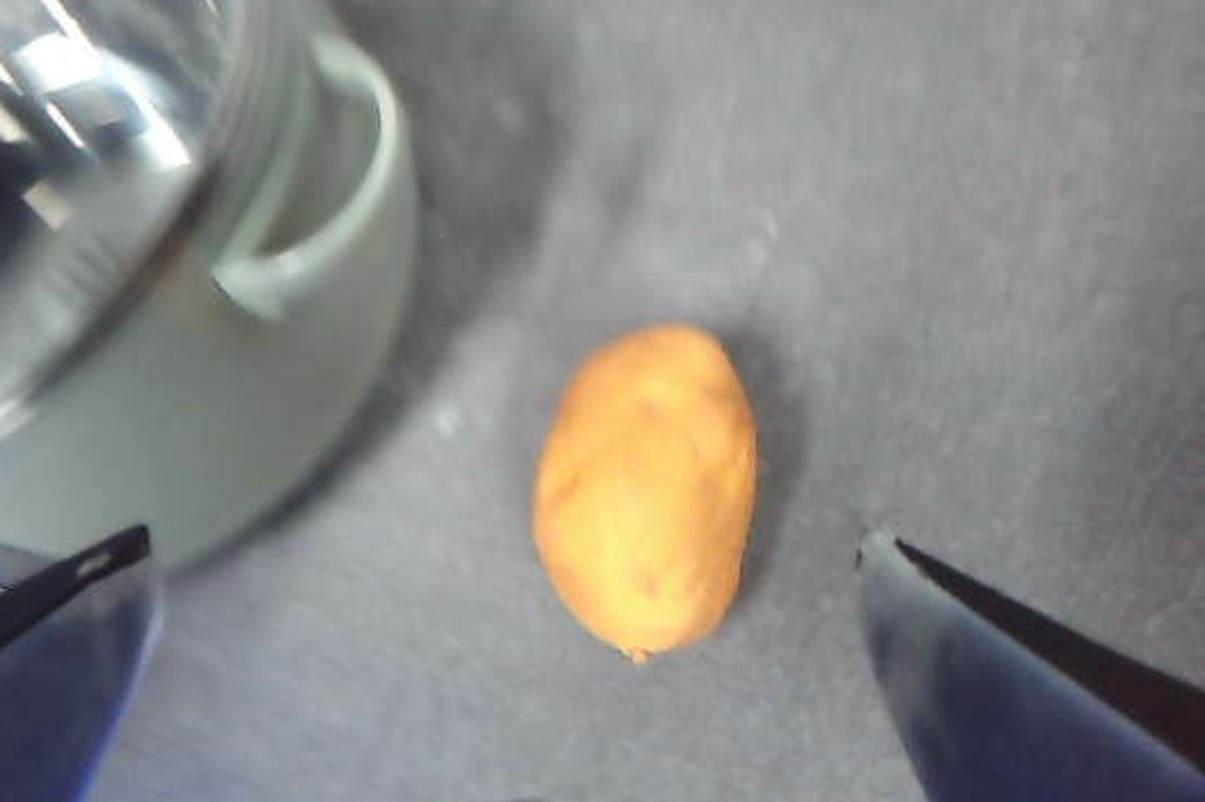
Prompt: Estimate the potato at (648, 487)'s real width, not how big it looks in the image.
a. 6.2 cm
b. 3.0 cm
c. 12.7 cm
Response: a. 6.2 cm

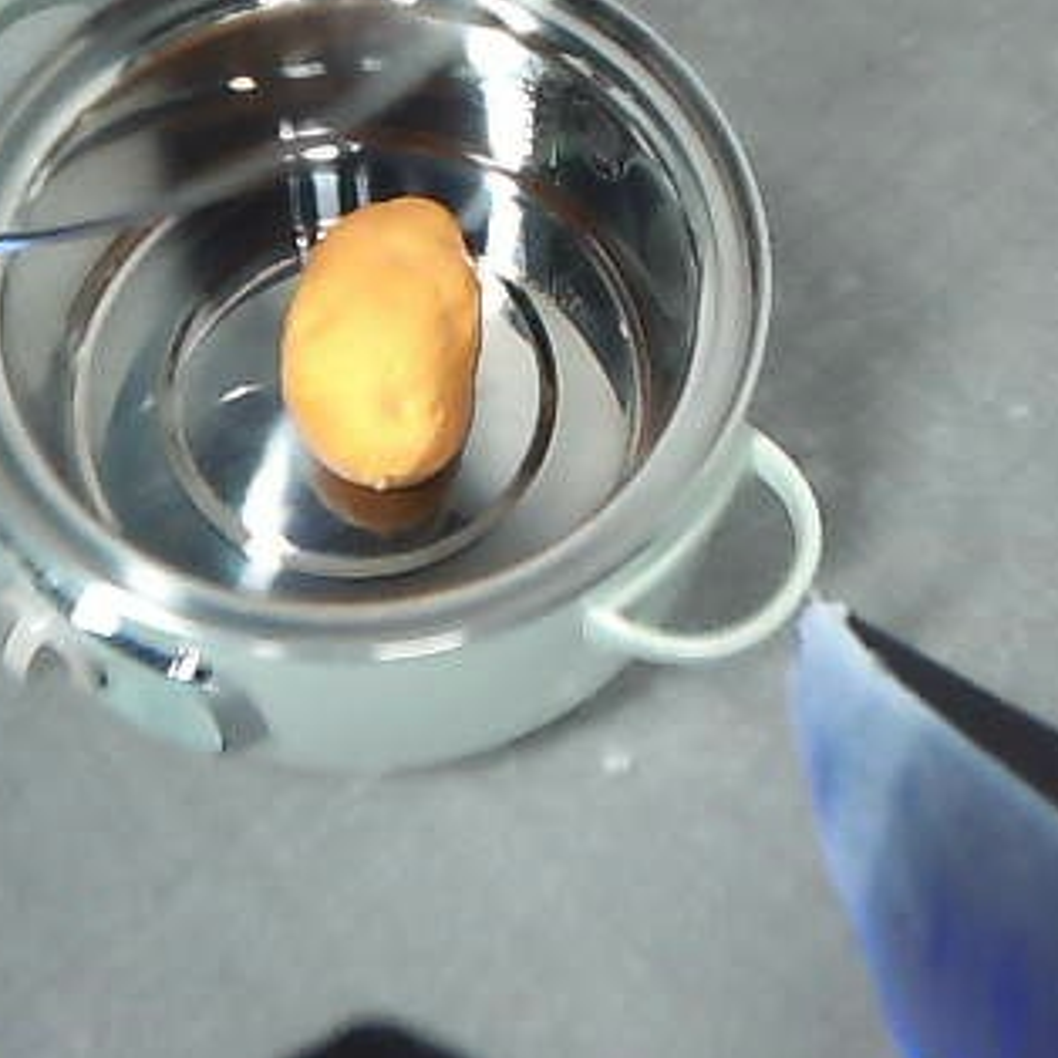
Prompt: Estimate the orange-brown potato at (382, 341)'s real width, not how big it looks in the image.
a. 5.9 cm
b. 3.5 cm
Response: a. 5.9 cm

